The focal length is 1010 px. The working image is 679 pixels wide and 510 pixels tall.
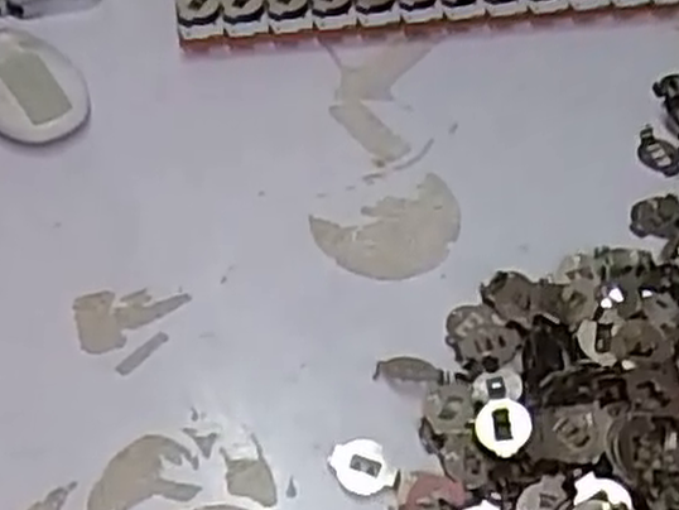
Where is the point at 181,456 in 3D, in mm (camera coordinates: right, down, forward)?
(-49, 63, 314)

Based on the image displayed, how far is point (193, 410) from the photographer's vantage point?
1.057ft

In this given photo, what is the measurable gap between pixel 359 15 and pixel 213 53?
0.06 metres

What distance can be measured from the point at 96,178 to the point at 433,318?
5.35 inches

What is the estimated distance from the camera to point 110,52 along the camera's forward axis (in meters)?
0.41

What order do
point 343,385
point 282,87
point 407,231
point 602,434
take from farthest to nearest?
point 282,87 > point 407,231 > point 343,385 > point 602,434

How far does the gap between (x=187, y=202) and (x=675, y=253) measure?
17.5 centimetres

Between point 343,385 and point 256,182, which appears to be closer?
point 343,385

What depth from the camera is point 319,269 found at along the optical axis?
354 mm

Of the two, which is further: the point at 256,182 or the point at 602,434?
the point at 256,182

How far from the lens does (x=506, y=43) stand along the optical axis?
409mm

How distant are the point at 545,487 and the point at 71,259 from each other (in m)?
0.18

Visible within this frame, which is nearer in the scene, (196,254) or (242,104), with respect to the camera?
(196,254)

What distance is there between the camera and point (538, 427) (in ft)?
1.00

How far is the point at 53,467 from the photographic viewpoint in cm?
31.2

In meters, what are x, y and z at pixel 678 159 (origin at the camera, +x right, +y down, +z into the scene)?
(0.130, -0.036, 0.381)

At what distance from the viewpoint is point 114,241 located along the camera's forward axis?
360 mm

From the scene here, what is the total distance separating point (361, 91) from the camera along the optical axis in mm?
397

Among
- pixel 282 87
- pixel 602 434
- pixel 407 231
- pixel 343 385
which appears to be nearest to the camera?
pixel 602 434

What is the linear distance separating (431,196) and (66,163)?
136mm

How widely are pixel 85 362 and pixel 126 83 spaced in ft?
0.40

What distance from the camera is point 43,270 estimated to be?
35.1cm

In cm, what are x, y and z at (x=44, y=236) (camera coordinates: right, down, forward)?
(-10.4, -0.6, 35.9)
